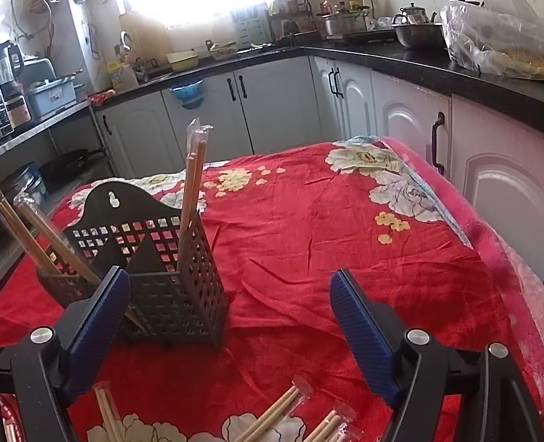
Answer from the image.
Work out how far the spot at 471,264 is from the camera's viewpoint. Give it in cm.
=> Somewhere near 27.5 centimetres.
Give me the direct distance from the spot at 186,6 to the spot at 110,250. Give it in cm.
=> Estimated: 213.7 centimetres.
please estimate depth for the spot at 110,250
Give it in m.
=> It's roughly 0.295 metres from the lens.
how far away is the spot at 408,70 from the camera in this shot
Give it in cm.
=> About 53.2 centimetres from the camera.
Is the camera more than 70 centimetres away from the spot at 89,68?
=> yes
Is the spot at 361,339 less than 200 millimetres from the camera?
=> yes
